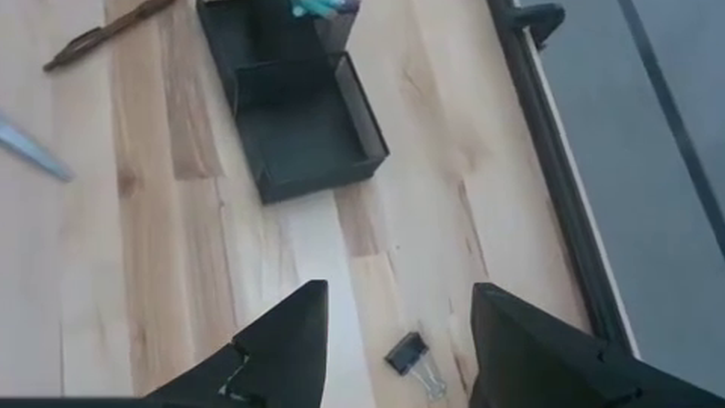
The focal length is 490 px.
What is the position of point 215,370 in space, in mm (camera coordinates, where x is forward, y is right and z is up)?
(64, -20, -22)

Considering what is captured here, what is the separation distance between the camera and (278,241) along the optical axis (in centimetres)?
40.8

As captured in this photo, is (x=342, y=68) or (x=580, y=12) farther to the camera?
(x=580, y=12)

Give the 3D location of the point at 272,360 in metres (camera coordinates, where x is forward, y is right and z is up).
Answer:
(0.068, -0.013, -0.022)

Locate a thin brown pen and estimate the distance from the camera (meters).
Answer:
(112, 27), 0.421 meters

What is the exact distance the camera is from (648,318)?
5.101ft

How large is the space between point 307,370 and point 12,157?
1.290 ft

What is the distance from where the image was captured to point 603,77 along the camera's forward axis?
72.81 inches

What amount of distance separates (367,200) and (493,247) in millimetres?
128

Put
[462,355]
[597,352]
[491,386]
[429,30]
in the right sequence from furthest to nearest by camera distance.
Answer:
1. [429,30]
2. [462,355]
3. [491,386]
4. [597,352]

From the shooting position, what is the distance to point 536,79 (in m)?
0.530

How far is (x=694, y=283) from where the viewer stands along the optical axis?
1650 mm

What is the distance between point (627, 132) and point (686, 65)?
1.651 ft

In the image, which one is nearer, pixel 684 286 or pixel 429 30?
pixel 429 30

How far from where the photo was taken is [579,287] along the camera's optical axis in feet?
1.561

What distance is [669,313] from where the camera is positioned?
1.582 m

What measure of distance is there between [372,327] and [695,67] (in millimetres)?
2200

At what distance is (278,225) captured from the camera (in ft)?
1.350
